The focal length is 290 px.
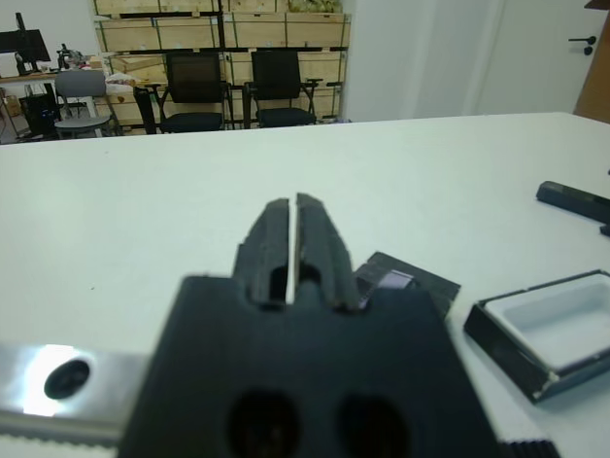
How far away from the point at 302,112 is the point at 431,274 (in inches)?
94.85

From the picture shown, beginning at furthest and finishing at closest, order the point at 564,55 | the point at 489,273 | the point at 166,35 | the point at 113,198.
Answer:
the point at 166,35
the point at 564,55
the point at 113,198
the point at 489,273

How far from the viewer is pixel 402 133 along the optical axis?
59.6 centimetres

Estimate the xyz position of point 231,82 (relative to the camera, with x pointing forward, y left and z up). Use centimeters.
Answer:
(243.2, 63.1, 126.3)

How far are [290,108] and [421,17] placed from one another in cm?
128.8

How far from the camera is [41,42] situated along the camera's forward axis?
243.8 cm

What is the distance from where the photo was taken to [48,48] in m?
2.562

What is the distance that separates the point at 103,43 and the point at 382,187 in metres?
3.090

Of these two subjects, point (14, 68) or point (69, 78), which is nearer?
point (69, 78)

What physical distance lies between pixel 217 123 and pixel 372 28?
1.531 metres

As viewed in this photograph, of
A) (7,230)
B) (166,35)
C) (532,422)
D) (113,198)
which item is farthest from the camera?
(166,35)

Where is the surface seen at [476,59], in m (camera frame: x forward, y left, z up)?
(2.573, -1.503, 1.486)

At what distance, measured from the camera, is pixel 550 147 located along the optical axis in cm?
51.8

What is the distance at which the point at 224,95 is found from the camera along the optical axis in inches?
94.13

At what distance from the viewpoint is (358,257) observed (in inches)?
9.46

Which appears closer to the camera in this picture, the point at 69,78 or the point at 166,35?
the point at 69,78

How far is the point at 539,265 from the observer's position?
0.233m

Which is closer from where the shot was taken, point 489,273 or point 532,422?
point 532,422

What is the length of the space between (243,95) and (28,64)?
6.962 feet

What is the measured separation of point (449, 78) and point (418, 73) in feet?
0.953

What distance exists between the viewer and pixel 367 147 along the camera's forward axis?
1.689ft

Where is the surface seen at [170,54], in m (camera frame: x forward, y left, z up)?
(2.173, 1.049, 1.359)

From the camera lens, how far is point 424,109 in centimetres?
275.4
